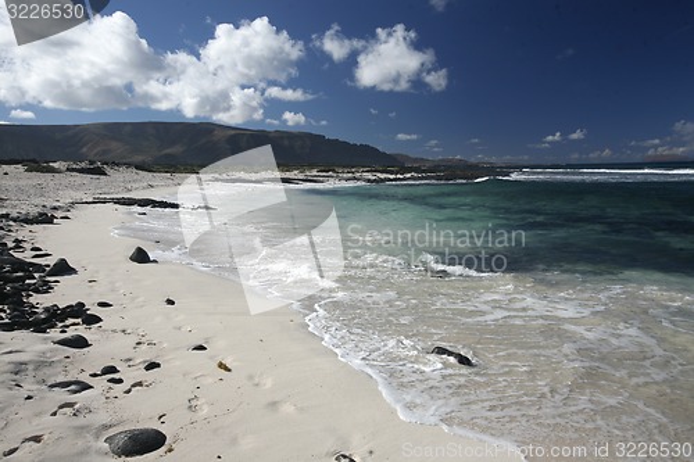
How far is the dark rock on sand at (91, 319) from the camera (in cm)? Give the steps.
Opposite edges: (80, 319), (102, 319)
Real size ≈ 28.9 cm
Size in pixels = 102 − 80 = 22 px
Focal length ≈ 410 px
Depth = focal length × real size / size in pixels = 410 × 28.9 / 22 = 538.6 cm
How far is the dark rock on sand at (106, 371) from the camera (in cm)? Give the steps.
Opposite edges: (88, 374), (119, 370)
Real size ≈ 31.8 cm
Size in pixels = √((119 − 88)² + (374 − 370)²) = 31 px
Depth = focal length × real size / size in pixels = 410 × 31.8 / 31 = 420.6 cm
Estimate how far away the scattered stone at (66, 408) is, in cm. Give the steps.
Opposite edges: (49, 414), (77, 405)
Real size ≈ 25.1 cm
Size in pixels = √((77 − 49)² + (414 − 405)²) = 29 px
Depth = focal length × real size / size in pixels = 410 × 25.1 / 29 = 354.9 cm
